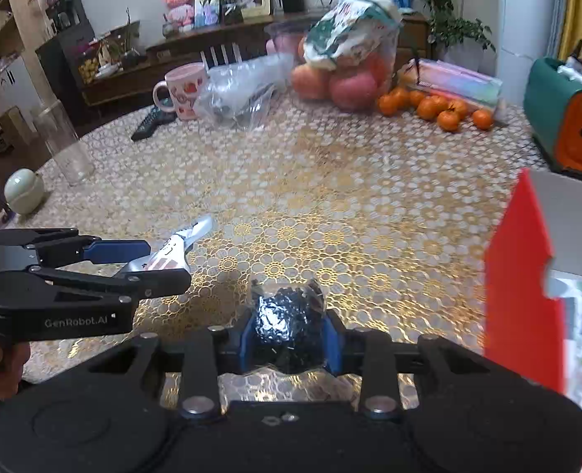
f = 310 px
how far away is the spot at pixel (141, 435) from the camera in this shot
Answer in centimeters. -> Roughly 4.3 cm
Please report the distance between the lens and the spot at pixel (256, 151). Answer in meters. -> Roughly 0.442 m
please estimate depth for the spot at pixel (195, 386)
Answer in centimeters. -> Roughly 6.4 cm
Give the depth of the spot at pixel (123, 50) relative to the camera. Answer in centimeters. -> Roughly 179.1 cm
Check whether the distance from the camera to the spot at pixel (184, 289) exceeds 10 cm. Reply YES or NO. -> YES
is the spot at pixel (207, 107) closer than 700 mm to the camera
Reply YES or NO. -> YES
